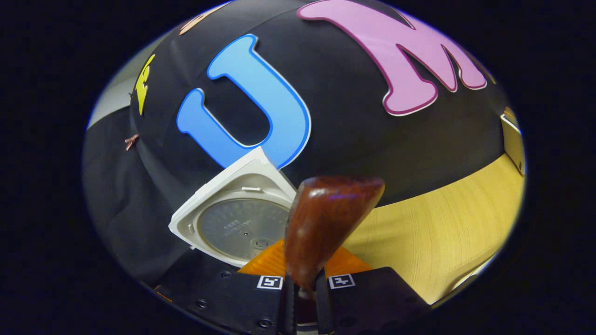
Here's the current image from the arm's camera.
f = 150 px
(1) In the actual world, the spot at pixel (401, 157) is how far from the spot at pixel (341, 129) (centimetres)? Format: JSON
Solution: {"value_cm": 15.1}
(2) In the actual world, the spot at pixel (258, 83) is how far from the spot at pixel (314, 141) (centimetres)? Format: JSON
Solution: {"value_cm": 15.0}
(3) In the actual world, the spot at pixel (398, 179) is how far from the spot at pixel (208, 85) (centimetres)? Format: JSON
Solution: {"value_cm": 47.6}
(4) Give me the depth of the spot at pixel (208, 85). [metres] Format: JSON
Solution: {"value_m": 0.200}
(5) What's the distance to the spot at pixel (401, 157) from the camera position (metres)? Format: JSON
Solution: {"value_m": 0.254}
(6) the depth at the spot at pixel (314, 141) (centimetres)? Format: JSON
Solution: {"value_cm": 25.3}
